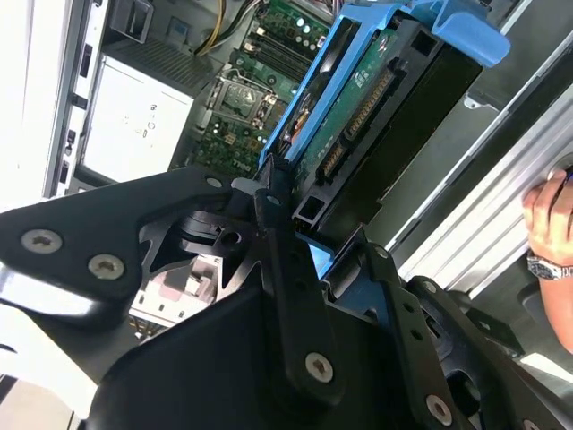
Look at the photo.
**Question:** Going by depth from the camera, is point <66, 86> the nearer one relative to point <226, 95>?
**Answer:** Yes.

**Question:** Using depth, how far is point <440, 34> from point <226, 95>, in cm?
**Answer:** Estimated: 36.6 centimetres.

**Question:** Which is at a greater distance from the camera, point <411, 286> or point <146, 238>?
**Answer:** Point <411, 286> lies farther out.

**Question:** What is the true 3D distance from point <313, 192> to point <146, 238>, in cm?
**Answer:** About 5.9 centimetres.

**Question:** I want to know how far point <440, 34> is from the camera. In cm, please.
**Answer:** Close to 9.5 centimetres.

